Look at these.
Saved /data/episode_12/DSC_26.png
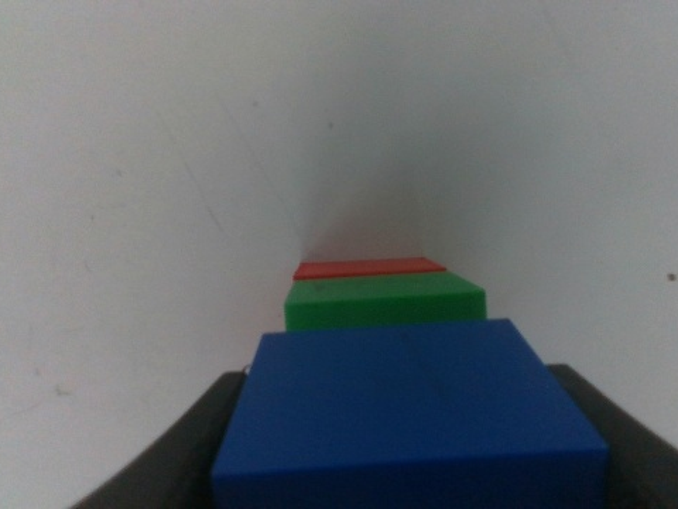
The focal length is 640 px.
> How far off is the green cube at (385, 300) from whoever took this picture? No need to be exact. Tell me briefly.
That's 6 in.
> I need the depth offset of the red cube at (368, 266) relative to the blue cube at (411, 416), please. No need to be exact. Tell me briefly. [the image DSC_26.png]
It's 5 in farther away.
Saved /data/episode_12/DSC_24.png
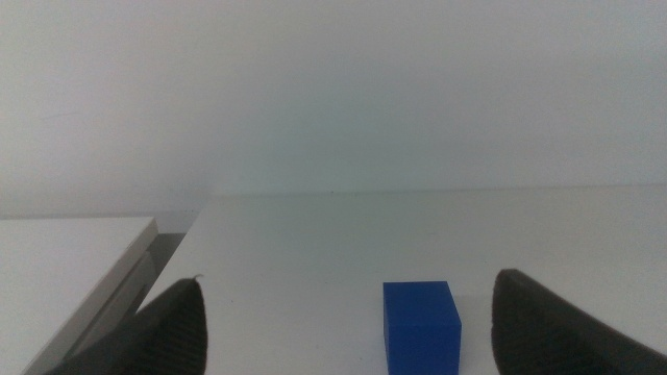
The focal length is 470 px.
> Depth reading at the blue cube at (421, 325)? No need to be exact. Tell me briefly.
Somewhere near 12 in.
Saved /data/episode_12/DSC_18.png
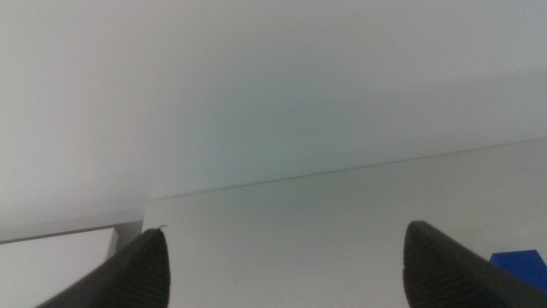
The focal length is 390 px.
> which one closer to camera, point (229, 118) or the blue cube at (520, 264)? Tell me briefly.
The blue cube at (520, 264) is closest.
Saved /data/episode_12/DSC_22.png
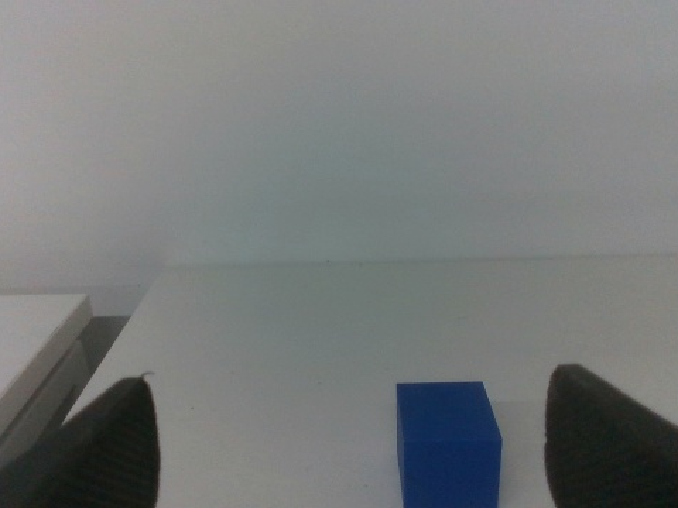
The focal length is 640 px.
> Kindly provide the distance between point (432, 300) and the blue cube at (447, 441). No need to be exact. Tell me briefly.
About 10 in, straight-line.
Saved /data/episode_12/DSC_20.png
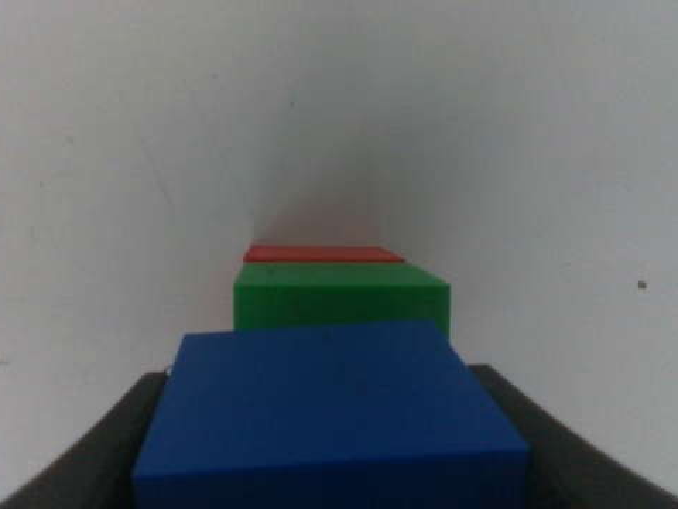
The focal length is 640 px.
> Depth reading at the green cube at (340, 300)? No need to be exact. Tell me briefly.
It's 6 in away.
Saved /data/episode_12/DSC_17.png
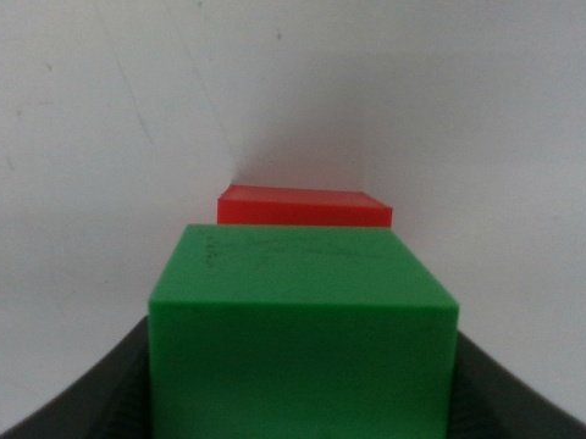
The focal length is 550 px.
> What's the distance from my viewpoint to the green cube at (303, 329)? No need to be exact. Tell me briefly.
I'd say 4 in.
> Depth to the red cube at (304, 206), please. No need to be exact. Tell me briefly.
I'd say 7 in.
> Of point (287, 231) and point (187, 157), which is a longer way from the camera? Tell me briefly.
Farther: point (187, 157)
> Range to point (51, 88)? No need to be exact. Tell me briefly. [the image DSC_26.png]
Maybe 10 in.
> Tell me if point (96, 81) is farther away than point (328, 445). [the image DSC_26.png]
yes
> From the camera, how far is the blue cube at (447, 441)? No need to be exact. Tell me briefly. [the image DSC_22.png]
Around 12 in.
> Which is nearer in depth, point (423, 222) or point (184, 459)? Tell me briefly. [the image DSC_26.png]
That's point (184, 459).
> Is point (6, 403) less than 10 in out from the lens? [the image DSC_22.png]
no
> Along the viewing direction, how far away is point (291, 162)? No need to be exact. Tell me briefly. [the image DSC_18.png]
Looks like 30 in.
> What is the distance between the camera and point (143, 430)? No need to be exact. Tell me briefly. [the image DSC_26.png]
Point (143, 430) sits about 10 in away.
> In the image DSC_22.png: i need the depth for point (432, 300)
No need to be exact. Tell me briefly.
Looks like 22 in.
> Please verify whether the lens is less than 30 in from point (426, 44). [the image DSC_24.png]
yes
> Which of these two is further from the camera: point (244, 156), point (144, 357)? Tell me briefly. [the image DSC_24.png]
Point (244, 156) is further.
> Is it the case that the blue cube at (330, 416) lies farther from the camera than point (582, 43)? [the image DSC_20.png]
no
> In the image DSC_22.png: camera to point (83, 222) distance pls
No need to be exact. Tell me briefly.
Point (83, 222) sits about 25 in away.
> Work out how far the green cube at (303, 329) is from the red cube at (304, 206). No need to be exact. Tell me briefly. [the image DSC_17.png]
approx 3 in
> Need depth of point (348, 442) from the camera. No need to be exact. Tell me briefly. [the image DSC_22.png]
16 in.
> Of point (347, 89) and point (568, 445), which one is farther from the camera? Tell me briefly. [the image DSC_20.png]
Point (347, 89) is the more distant one.
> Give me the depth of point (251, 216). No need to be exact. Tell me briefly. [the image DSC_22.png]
25 in or so.
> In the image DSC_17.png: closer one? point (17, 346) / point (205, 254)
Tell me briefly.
Point (205, 254) is closer.
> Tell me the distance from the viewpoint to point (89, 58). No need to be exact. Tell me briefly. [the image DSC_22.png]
Point (89, 58) sits about 23 in away.
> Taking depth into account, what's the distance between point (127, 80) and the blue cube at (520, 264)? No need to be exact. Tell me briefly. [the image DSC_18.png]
Estimated: 23 in.
